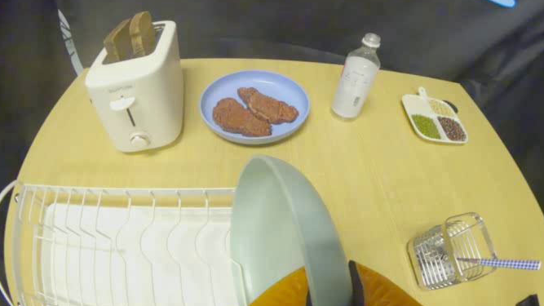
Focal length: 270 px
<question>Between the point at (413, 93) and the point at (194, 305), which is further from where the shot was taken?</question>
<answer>the point at (413, 93)</answer>
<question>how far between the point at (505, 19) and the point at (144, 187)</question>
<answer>111.1 centimetres</answer>
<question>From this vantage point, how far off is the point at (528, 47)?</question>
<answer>56.6 centimetres</answer>
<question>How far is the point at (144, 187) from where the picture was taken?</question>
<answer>40.0 centimetres</answer>
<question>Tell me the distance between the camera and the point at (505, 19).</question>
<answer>51.3 centimetres</answer>
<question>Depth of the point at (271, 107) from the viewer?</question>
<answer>51.2 centimetres</answer>
